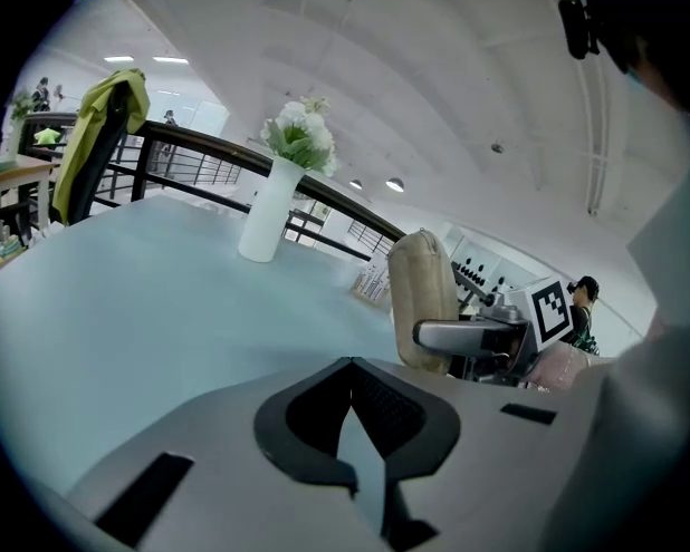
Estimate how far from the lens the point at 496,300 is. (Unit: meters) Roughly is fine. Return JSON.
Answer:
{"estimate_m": 0.17}
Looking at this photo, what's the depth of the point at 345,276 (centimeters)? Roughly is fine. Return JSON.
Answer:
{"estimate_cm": 61}
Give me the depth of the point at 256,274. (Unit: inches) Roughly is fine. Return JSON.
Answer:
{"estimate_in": 13}
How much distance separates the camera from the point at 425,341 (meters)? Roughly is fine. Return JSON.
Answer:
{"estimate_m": 0.14}
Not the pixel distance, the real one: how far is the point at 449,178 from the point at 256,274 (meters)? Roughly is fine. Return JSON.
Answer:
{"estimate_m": 5.15}
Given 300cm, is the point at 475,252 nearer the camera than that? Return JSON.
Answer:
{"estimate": false}
